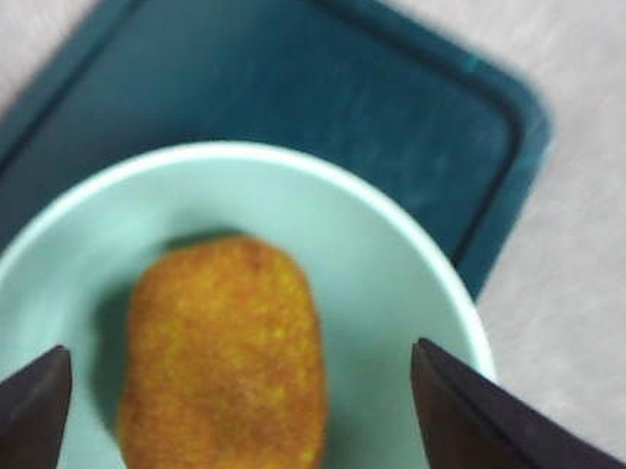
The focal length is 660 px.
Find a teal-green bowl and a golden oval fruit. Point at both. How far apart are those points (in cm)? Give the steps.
Teal-green bowl: at (49, 267), depth ≈ 17.0 cm
Golden oval fruit: at (226, 373), depth ≈ 16.1 cm
Difference in the image plane ≈ 5.2 cm
Depth difference = 17.0 − 16.1 = 0.9 cm
Straight-line distance = √(difference in the image plane² + depth difference²) = √(5.2² + 0.9²) = 5.3 cm
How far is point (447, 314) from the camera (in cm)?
16.3
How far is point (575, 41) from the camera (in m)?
0.257
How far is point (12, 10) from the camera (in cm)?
24.4
